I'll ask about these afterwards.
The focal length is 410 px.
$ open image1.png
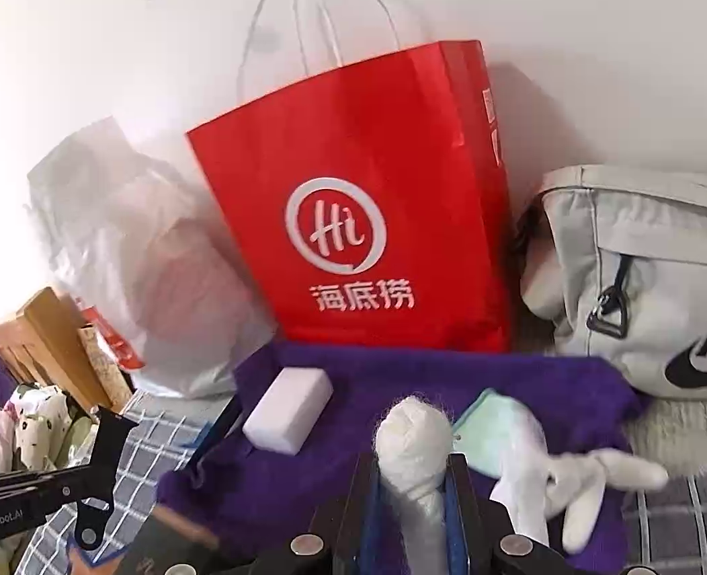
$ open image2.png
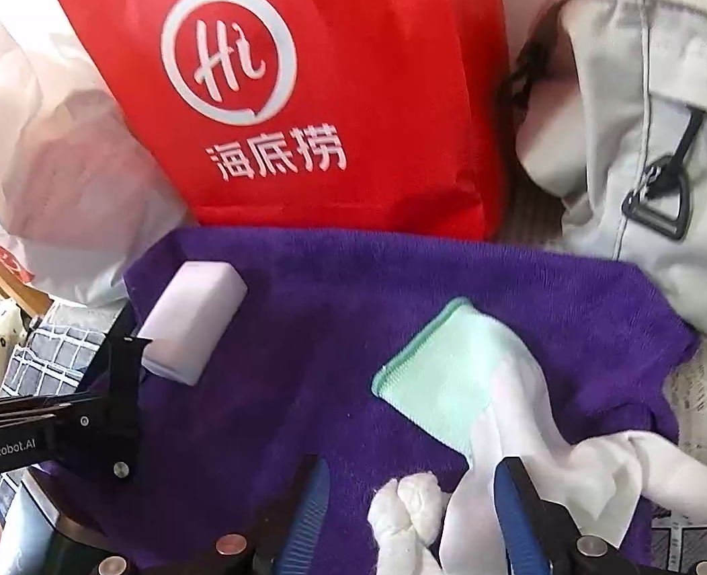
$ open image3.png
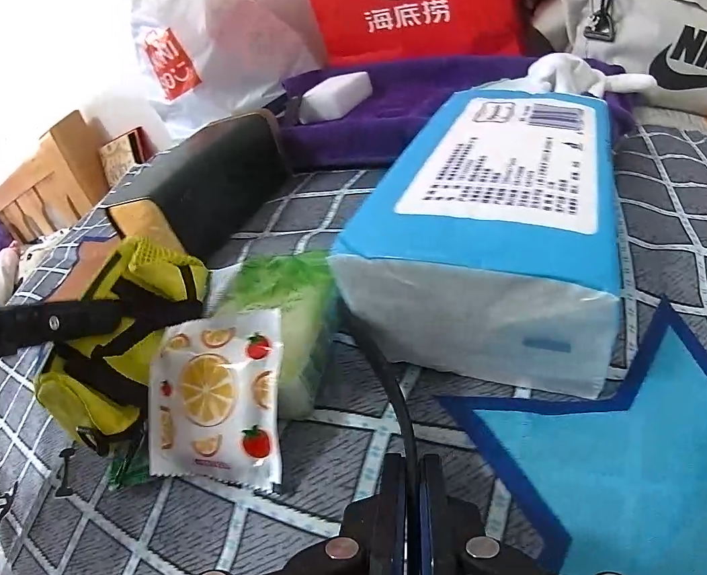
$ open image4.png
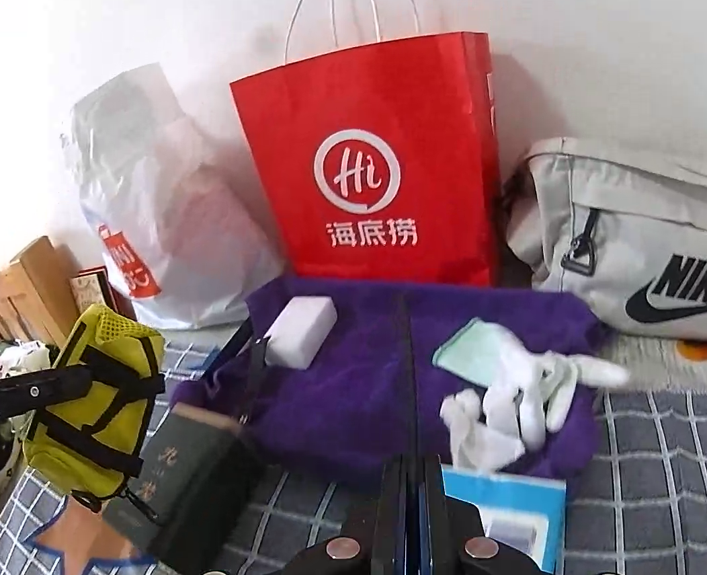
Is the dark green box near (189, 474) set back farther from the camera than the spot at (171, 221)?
No.
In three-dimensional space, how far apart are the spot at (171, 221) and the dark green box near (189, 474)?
26.4cm.
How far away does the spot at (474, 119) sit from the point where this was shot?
31.9cm.
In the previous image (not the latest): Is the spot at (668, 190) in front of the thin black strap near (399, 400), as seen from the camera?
No.
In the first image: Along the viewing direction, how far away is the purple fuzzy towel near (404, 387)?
35.7cm.
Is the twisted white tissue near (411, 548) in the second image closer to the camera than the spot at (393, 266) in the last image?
Yes.
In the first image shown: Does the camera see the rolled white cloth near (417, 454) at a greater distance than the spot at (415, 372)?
No.
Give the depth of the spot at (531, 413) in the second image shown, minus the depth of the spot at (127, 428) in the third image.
-2.9cm.
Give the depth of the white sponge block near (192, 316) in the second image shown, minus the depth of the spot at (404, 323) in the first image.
-10.3cm.
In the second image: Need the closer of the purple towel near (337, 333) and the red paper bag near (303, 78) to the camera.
The red paper bag.
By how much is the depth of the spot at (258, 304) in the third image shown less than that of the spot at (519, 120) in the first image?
15.6cm.
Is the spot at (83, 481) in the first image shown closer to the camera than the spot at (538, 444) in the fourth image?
Yes.
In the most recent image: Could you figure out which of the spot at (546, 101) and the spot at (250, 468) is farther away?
The spot at (546, 101).
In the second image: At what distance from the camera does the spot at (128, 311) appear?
28.8cm.
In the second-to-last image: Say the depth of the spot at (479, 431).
12.5cm.
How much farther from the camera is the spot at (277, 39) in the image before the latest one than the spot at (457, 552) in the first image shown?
38.0cm.
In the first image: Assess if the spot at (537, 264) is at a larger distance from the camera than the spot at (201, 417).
No.
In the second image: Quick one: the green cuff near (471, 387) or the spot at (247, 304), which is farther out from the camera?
The spot at (247, 304).
